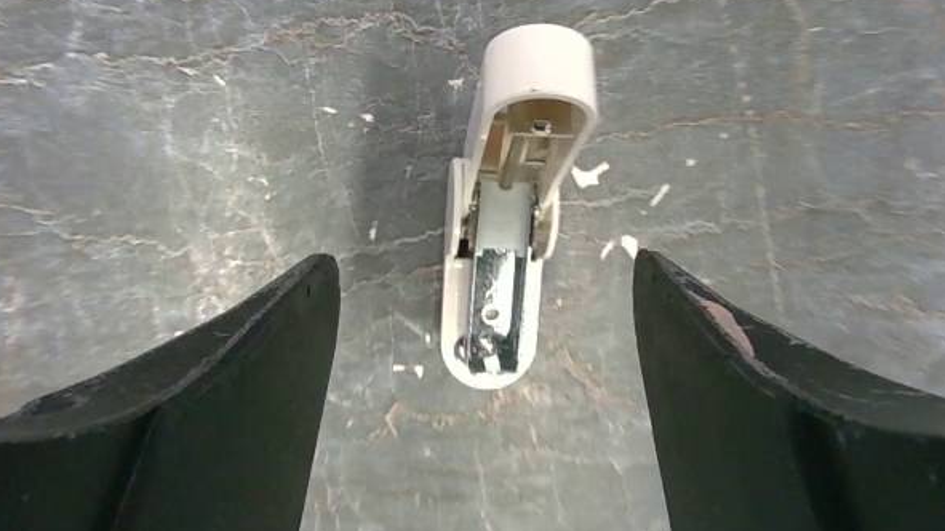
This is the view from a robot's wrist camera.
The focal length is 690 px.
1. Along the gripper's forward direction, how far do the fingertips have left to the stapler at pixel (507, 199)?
approximately 3.0 cm
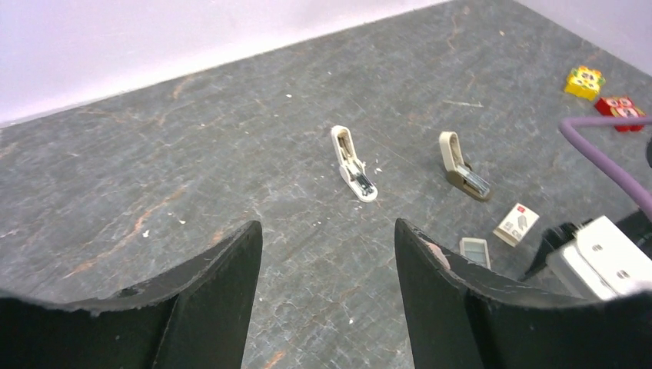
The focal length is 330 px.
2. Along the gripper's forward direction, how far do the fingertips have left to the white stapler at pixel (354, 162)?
approximately 24.5 cm
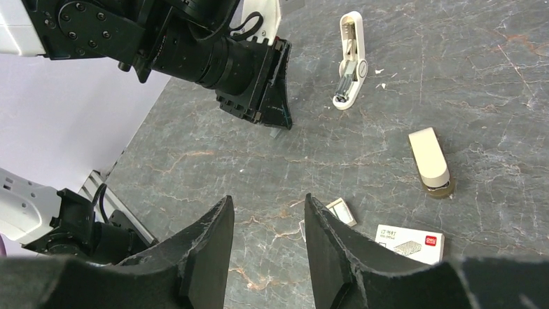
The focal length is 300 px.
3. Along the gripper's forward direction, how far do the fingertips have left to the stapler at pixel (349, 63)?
approximately 26.3 cm
